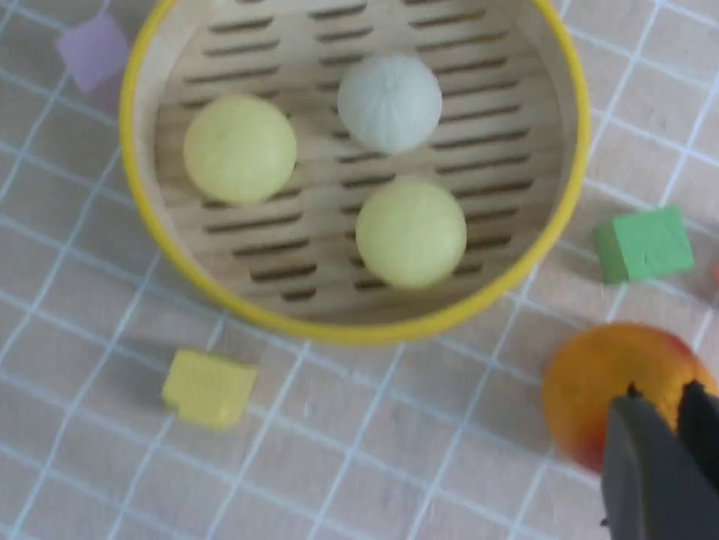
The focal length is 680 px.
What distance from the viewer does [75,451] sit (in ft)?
1.238

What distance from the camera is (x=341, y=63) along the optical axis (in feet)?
1.184

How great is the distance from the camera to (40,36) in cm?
39.7

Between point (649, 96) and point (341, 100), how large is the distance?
17.1cm

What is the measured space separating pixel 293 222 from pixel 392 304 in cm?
6.6

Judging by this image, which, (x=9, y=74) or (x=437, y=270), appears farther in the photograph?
(x=9, y=74)

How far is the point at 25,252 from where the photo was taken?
0.388 meters

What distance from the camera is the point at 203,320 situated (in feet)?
1.235

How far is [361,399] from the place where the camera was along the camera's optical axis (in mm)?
369

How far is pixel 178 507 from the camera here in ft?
1.216

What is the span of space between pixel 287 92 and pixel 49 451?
0.764 ft

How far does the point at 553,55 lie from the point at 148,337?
0.852 feet

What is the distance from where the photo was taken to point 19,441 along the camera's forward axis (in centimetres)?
38.1

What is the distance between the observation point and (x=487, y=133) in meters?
0.341

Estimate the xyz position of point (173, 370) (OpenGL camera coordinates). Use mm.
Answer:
(-93, -51, -345)

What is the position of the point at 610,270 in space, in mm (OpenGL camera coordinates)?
(129, 0, -346)

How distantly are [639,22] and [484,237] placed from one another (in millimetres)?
162

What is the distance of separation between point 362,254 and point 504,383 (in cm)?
11.0

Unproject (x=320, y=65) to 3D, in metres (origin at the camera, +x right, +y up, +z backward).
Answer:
(-0.020, 0.108, -0.362)
